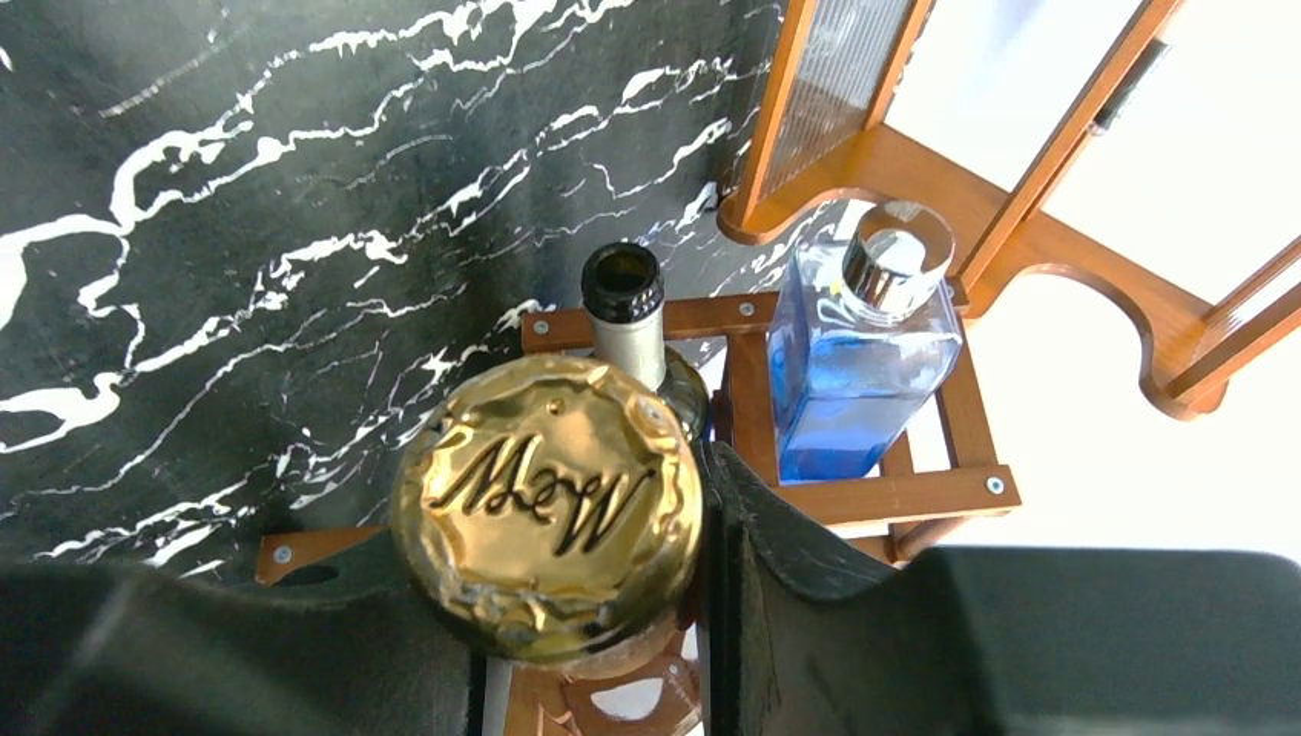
Taking x as the pixel column, increasing rightward, which object would argmin over x return: the gold foil cap near (548, 503) or the blue bottle near (859, 361)?
1) the gold foil cap
2) the blue bottle
1
If the blue bottle near (859, 361) were shoved to the left across the picture, would it head toward the middle or the edge?
1) the middle
2) the edge
1
Which vertical rule-of-thirds line is the reddish-brown wine rack near (890, 499) farther from: left or right?
1) right
2) left
2
With sorted(objs, key=lambda o: -o.x), would the reddish-brown wine rack near (890, 499) appear after or before a detection at the image's centre column?
1) after
2) before
2
Would it be incorrect to say the blue bottle near (859, 361) sits farther from the lens than the gold foil cap near (548, 503)?
1) no
2) yes
1
